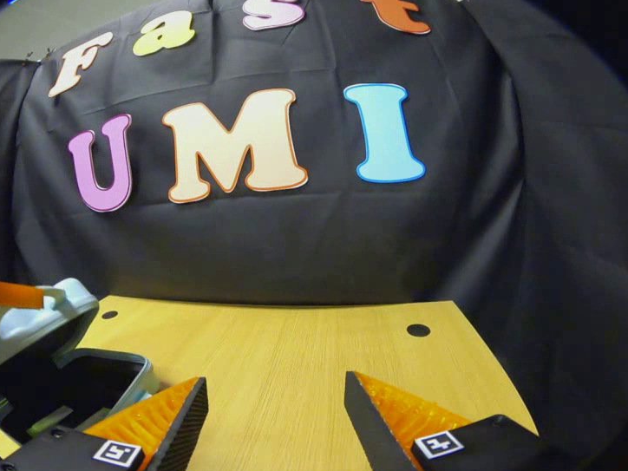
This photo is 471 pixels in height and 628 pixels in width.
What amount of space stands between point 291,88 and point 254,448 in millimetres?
865

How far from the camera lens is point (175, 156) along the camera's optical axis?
0.65 meters

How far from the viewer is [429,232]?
2.252 ft

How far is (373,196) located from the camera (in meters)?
0.67

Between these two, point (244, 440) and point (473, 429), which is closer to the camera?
point (473, 429)

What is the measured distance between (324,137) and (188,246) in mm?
483

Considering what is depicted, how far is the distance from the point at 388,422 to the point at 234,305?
27.40 inches

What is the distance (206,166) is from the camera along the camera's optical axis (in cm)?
65.7

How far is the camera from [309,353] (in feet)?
1.69

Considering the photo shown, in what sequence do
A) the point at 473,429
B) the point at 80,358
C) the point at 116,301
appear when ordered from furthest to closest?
the point at 116,301, the point at 80,358, the point at 473,429

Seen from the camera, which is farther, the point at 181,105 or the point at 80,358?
the point at 181,105

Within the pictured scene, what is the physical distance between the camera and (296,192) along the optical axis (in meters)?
0.67

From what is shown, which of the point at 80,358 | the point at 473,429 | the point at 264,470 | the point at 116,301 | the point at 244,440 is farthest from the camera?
the point at 116,301

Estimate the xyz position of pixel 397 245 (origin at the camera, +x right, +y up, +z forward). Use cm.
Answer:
(21.6, -2.4, 69.0)

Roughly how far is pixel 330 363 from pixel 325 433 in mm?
179

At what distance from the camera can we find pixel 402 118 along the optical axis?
643 mm

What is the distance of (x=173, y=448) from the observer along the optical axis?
6.4cm

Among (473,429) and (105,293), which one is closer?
(473,429)

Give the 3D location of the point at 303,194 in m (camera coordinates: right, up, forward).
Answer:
(-0.025, 0.113, 0.672)

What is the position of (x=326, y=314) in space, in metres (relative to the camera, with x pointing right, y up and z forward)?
(0.036, -0.224, 0.674)

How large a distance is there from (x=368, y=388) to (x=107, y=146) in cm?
90.6

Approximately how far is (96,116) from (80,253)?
540 mm

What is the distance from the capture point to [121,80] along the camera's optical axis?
1.980 ft
